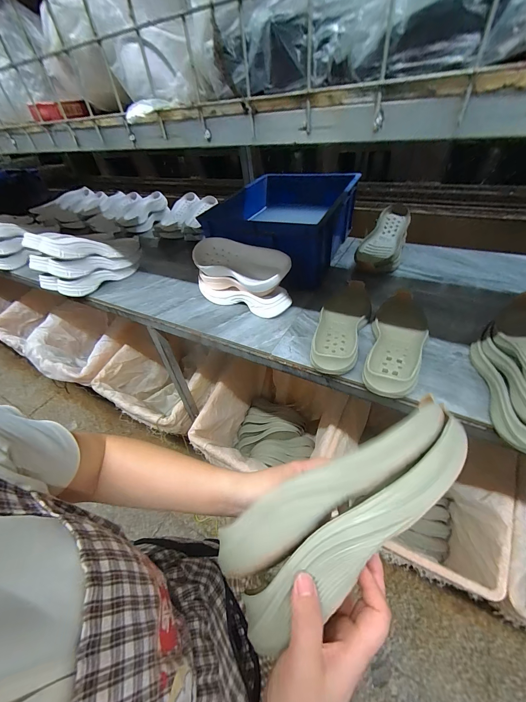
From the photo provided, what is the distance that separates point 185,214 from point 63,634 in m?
1.389

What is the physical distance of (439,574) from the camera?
0.654 meters

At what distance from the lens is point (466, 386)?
48.2 cm

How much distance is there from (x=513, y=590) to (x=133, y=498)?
838 millimetres

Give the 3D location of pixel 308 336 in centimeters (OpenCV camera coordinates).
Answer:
(10.2, -3.0, 61.0)

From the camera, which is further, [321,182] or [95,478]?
[321,182]

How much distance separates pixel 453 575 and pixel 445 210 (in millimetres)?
1559

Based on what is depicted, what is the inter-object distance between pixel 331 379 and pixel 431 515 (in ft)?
2.532

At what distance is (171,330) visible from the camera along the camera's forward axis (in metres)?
0.725

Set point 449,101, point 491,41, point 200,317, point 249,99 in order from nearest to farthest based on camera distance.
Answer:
point 491,41, point 449,101, point 249,99, point 200,317

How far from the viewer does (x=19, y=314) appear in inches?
73.31

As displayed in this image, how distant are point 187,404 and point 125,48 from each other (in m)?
0.889

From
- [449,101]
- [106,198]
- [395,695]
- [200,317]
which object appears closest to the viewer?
[449,101]

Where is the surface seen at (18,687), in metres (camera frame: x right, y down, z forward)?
(-0.117, 0.161, 0.125)

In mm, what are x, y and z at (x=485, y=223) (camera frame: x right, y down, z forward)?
(1025, -585, 1275)

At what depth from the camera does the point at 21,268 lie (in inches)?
41.81

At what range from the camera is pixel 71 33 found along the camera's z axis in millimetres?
360

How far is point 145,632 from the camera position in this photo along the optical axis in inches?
6.98

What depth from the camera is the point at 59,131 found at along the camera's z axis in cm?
47.8

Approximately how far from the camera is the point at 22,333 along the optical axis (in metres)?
1.910

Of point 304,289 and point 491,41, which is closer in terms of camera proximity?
point 491,41

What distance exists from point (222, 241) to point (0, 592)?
2.356 feet

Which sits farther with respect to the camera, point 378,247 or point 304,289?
point 378,247
